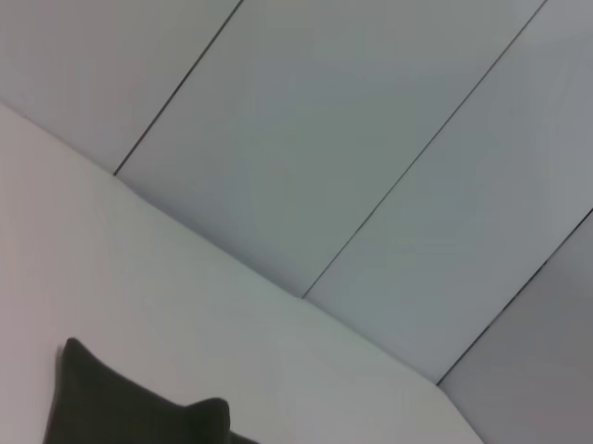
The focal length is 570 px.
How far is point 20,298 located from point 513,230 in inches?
34.55

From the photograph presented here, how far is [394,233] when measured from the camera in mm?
1019

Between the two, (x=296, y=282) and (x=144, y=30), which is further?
(x=296, y=282)

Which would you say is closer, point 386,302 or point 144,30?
point 144,30

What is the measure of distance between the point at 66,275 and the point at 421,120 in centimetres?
65.0

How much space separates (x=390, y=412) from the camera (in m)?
0.80

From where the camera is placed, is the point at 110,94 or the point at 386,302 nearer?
the point at 110,94

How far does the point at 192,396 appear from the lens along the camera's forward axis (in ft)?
1.55

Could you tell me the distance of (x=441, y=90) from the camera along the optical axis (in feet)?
3.11

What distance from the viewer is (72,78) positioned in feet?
2.66

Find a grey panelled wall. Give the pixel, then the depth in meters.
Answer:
[371, 139], 0.952 meters

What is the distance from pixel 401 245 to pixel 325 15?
416 millimetres

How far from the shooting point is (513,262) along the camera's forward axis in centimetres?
108.3

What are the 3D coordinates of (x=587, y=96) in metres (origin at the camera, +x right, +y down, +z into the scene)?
(0.501, -0.216, 0.998)

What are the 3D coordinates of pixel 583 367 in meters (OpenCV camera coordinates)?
(0.469, 0.239, 0.945)

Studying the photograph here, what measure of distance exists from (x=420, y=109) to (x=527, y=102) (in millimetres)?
191

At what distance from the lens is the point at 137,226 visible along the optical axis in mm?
747

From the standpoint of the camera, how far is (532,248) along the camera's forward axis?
3.545ft
